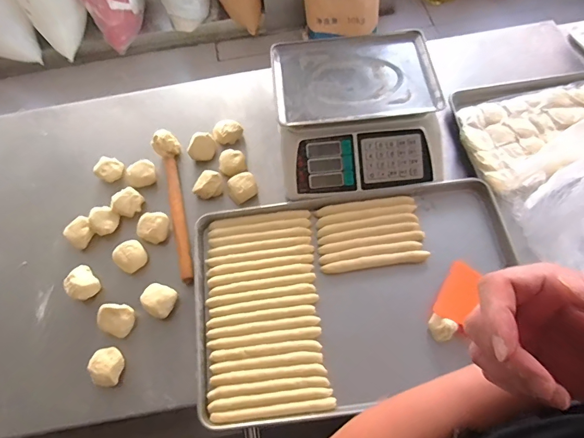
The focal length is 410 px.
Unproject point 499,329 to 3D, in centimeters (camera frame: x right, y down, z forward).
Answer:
(12.6, 6.8, 24.9)

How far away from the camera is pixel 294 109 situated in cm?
83.3

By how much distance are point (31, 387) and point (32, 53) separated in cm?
212.6

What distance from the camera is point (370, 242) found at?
2.661ft

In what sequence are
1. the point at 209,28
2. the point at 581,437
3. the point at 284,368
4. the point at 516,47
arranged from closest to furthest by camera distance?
1. the point at 581,437
2. the point at 284,368
3. the point at 516,47
4. the point at 209,28

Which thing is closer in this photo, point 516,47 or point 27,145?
point 27,145

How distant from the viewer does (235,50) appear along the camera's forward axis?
2415mm

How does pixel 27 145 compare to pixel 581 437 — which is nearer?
pixel 581 437

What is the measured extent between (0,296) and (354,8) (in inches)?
77.65

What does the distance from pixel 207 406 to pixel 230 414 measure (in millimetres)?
42

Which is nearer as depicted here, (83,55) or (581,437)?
(581,437)

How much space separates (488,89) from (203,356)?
2.902 ft

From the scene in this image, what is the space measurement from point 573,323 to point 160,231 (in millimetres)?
717

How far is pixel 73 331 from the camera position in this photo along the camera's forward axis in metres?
0.764

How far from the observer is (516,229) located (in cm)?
80.9

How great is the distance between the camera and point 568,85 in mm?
954

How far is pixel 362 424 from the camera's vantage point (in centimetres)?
37.9

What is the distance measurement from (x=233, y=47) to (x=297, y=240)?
1949 mm

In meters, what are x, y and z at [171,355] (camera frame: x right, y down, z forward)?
(-0.224, 0.255, 0.747)

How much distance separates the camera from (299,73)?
880 millimetres

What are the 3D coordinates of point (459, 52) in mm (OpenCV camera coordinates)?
(475, -471, 1168)

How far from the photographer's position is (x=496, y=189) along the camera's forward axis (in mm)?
835

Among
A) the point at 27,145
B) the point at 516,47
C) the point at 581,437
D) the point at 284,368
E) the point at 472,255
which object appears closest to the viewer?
the point at 581,437
